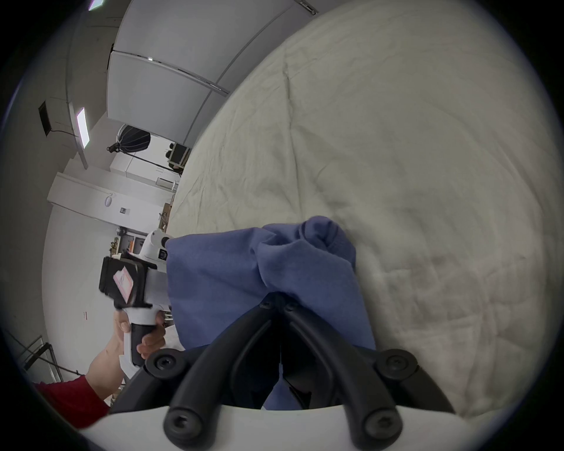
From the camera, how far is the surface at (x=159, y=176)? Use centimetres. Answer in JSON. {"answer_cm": 461.2}
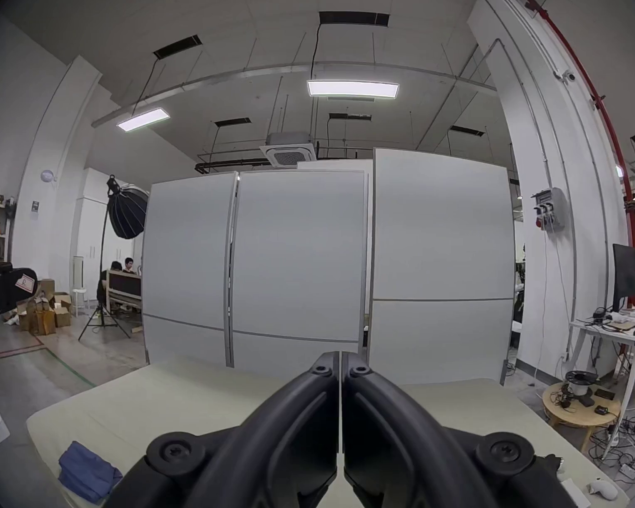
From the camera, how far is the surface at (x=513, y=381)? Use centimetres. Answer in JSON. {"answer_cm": 160.5}
